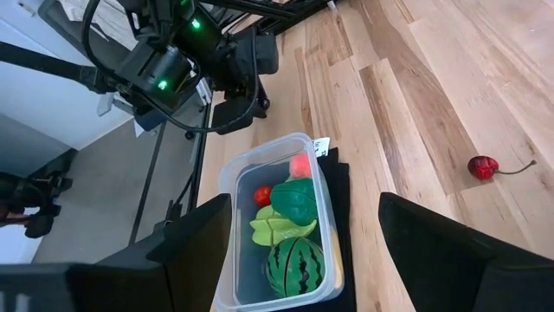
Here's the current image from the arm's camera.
Prompt: Which of the red cherry at [483, 167] or the small white tag at [322, 142] would a right-to-left scan of the image pass over second?
[1] the small white tag
[2] the red cherry
Response: 1

Prompt: If this photo were turned upside down, would the red cherry at [483, 167] show up to the right or left of the small white tag at [322, 142]?
[1] left
[2] right
Response: 1

